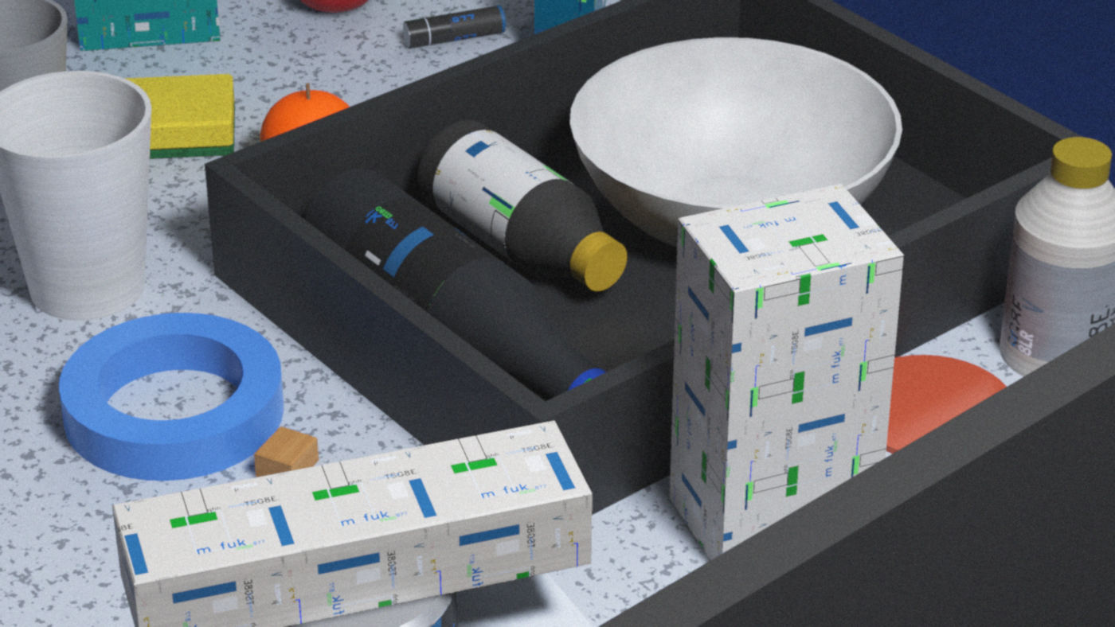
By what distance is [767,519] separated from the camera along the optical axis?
129.5cm

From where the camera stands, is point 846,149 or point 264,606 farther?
point 846,149

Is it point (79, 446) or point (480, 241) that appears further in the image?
point (480, 241)

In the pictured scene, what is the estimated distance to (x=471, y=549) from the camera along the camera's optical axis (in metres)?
1.057

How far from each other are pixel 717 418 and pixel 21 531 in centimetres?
35.6

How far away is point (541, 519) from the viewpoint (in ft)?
3.476

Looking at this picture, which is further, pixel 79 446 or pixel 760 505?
pixel 79 446

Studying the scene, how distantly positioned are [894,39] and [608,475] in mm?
392

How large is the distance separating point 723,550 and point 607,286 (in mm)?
232

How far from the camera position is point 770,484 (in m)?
1.283

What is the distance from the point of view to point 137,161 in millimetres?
1439

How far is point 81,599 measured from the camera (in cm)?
129.3

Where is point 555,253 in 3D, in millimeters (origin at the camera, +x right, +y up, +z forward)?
(-1, 33, 1476)

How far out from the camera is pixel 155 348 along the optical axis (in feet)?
4.708

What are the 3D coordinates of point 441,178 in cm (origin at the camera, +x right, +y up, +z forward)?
(-6.6, 7.7, 152.7)

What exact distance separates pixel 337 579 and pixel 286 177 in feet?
1.637

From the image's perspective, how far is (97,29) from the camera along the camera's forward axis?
1.722 meters
